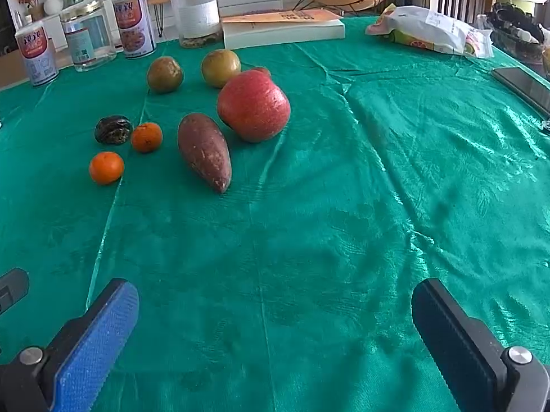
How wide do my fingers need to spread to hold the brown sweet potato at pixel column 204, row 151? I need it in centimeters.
3.8 cm
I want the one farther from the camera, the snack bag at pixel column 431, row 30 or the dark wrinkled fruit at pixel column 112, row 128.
The snack bag is the farther one.
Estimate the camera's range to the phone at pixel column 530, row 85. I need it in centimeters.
38.9 cm from the camera.
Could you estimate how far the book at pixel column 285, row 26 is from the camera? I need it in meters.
It's 0.533 m away.
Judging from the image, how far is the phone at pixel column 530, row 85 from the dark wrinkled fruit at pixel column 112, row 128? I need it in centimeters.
Around 55.6 cm.
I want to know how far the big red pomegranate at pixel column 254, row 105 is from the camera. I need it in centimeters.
About 29.4 cm.
